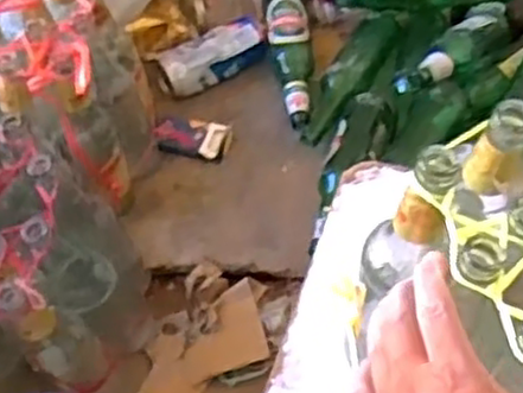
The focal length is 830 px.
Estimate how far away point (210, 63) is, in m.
1.193
